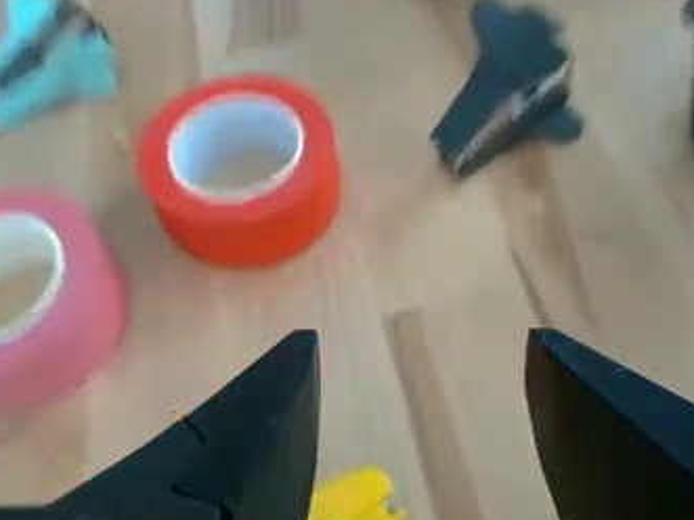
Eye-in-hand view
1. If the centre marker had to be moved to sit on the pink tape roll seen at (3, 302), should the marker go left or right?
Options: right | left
left
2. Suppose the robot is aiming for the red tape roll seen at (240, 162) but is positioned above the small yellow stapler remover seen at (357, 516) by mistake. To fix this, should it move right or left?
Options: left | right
left
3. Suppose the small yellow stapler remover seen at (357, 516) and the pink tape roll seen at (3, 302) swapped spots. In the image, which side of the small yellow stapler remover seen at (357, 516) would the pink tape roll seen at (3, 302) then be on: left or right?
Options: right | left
right
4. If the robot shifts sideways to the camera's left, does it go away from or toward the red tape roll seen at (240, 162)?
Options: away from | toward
toward
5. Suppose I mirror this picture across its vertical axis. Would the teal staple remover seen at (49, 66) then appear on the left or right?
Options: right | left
right
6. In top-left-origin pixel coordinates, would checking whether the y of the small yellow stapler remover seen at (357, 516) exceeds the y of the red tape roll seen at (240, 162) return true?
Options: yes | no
yes
